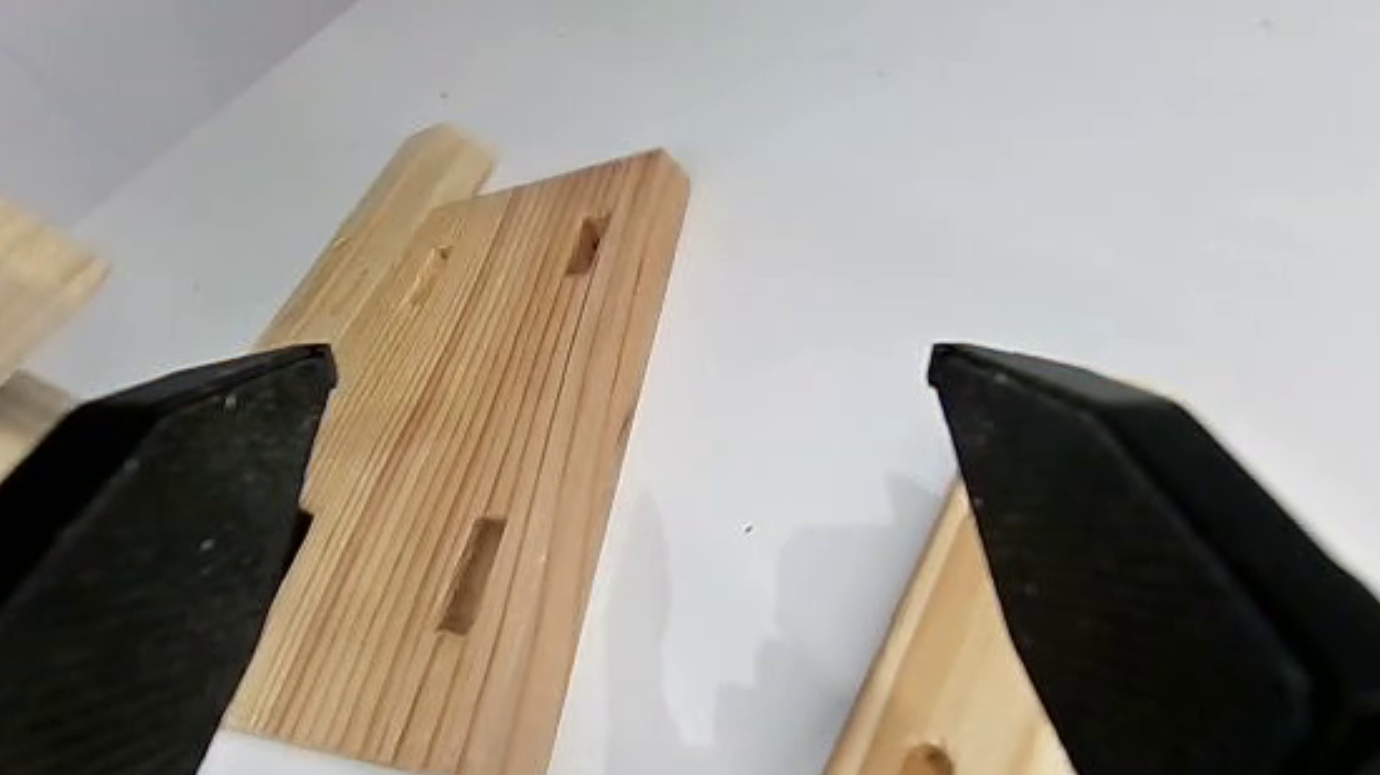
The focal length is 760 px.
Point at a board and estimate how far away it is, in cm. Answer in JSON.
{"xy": [425, 628], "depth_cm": 23.6}
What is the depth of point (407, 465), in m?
0.282
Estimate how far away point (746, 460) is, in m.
0.223
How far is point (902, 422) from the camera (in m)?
0.208
